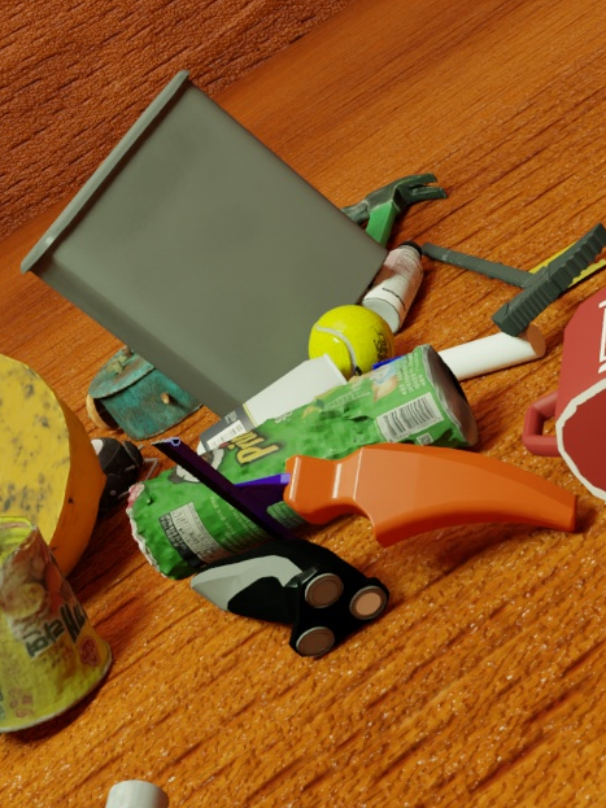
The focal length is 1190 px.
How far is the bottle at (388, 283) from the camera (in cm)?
100.5
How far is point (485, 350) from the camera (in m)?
0.819
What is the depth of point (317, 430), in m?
0.723
